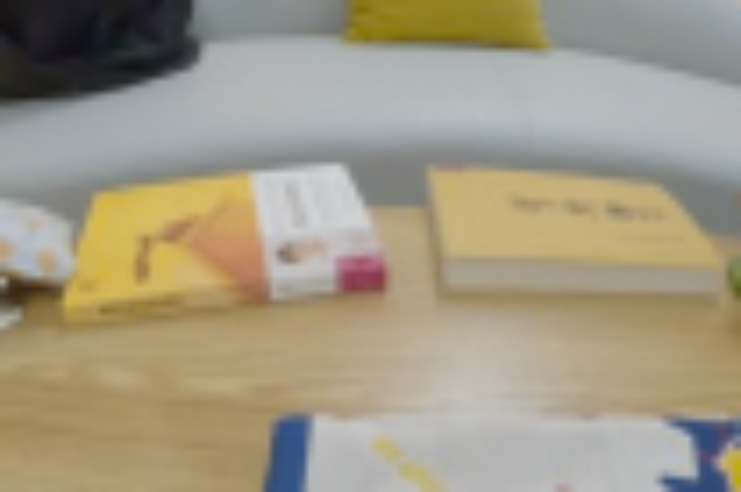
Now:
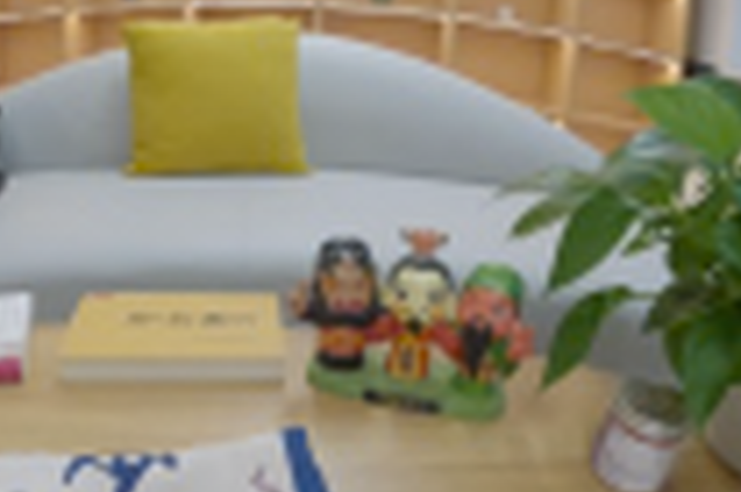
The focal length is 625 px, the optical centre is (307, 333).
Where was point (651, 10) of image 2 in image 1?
out of view
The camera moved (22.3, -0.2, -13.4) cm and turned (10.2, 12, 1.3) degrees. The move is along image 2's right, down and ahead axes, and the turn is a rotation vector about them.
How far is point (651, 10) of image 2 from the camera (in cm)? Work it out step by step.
Match in image 1: out of view, so can't triangulate
Estimated depth ≈ 245.8 cm
